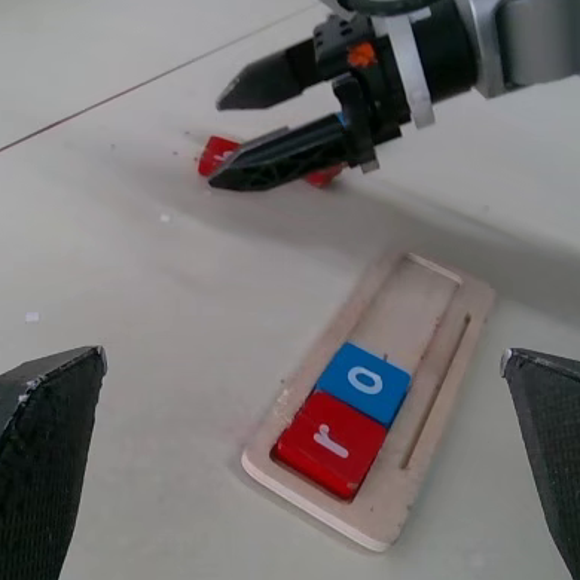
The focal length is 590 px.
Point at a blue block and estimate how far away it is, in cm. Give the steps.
Position in the image: (359, 377)
Opposite edges: (329, 364), (402, 402)
Apparent size = √((402 - 329)² + (402 - 364)²) = 82 px
Real size ≈ 3.1 cm
Distance = focal length × real size / apparent size = 590 × 3.1 / 82 = 22.3 cm
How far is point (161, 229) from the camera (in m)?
0.28
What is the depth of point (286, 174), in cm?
30.2
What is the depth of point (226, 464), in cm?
20.1
